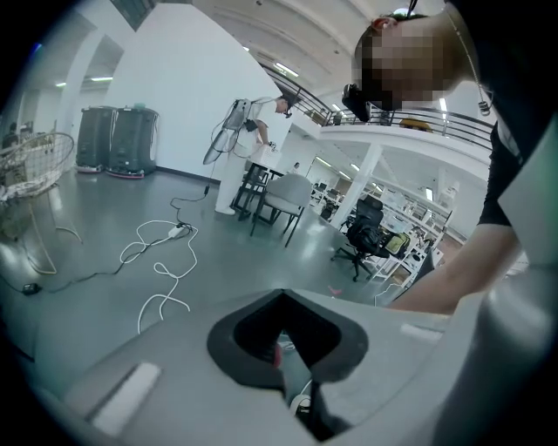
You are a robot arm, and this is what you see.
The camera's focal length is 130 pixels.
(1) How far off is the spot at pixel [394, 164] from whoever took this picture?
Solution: 2.98 metres.
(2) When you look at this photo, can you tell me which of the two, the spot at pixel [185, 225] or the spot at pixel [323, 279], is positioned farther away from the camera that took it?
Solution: The spot at pixel [323, 279].
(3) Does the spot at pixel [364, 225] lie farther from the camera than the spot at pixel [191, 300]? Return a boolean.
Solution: True
